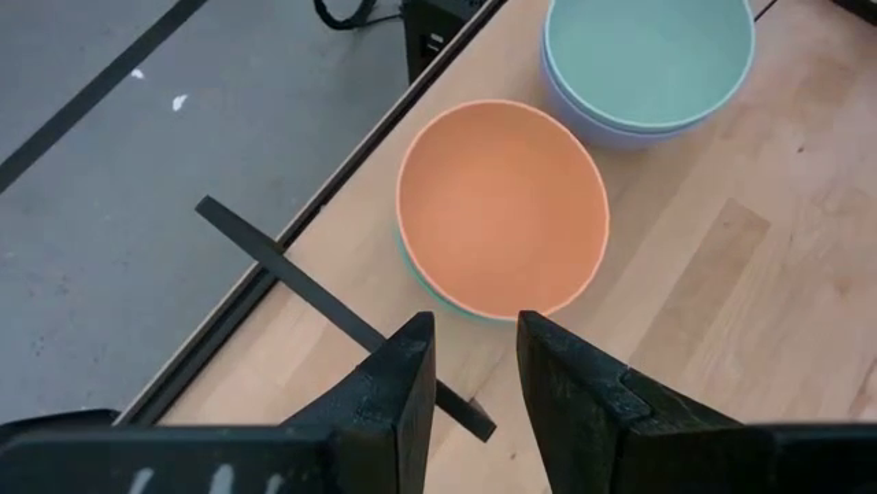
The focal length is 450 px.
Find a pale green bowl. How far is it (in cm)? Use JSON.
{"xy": [647, 56], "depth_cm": 37.4}
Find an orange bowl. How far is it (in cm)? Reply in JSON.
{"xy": [503, 206], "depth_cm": 34.7}
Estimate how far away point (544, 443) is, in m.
0.086
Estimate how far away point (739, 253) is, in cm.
43.2
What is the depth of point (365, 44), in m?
1.405
